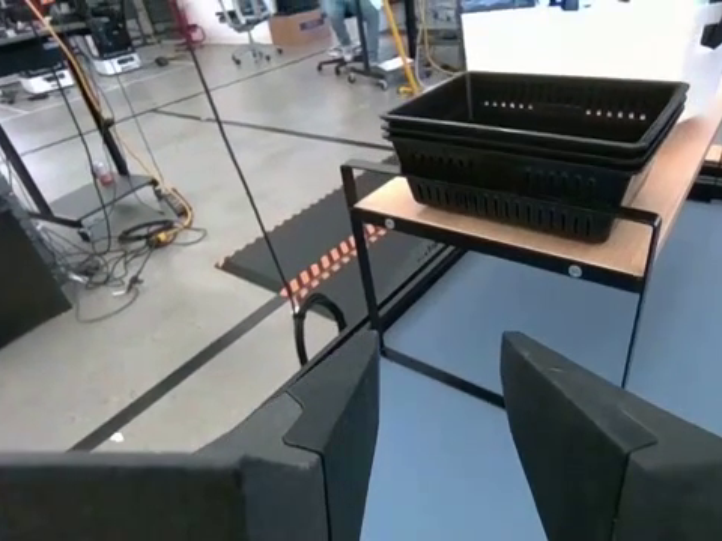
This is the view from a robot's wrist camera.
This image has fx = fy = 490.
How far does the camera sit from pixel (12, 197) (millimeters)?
2113
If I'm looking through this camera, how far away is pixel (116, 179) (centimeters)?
319.4
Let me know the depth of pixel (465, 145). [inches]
10.7
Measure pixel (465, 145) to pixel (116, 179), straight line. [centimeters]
336.9
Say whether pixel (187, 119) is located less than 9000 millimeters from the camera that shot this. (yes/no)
Yes
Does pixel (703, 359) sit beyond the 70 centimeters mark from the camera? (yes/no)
No
